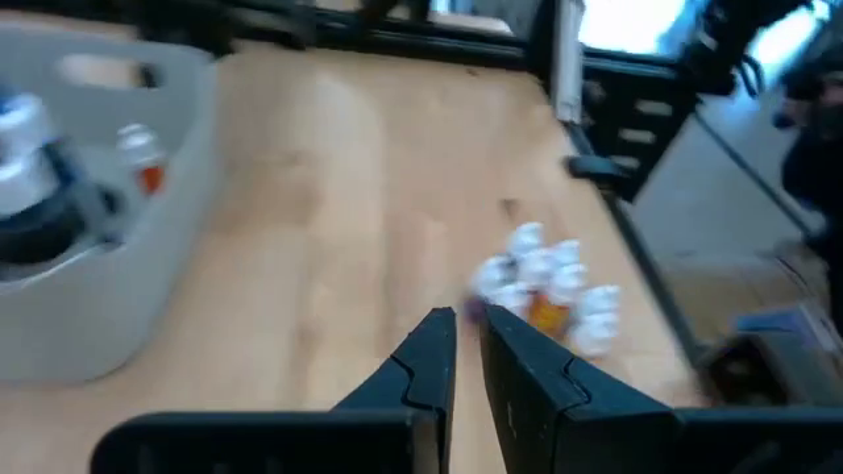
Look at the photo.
(1) how wide the white cap at pixel (536, 261) is (mm)? Just the number.
Solution: 19
(2) please estimate depth for the white cap at pixel (536, 261)
Use mm. Just the number.
Solution: 240
